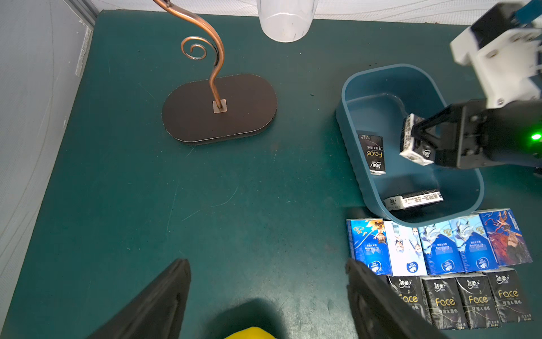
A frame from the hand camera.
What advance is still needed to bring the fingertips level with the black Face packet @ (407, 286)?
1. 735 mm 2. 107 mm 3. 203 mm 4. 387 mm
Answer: 2
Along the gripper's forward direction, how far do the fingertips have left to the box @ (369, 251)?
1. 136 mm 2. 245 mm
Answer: 1
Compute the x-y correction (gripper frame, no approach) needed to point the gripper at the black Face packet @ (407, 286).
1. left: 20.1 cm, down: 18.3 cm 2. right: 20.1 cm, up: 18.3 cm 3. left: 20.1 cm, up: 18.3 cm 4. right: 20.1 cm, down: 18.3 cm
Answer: 4
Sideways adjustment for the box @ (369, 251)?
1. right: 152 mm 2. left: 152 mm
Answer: 1
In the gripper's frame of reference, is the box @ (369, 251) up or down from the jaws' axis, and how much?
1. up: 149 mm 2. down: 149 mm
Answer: 2
